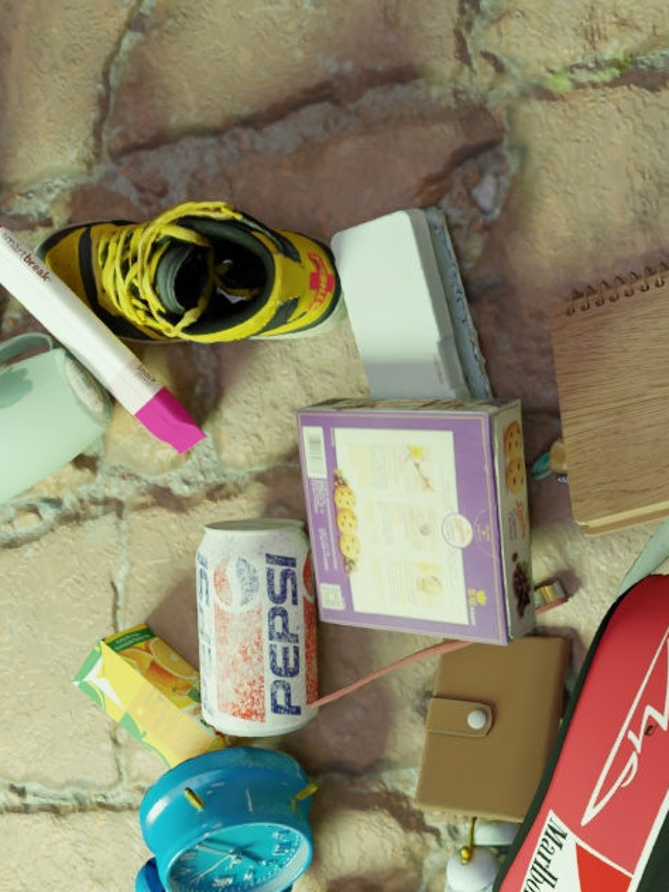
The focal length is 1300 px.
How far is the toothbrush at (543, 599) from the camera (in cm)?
84.3
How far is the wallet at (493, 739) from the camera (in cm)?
83.1
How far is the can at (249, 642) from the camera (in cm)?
86.9
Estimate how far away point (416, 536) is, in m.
0.786
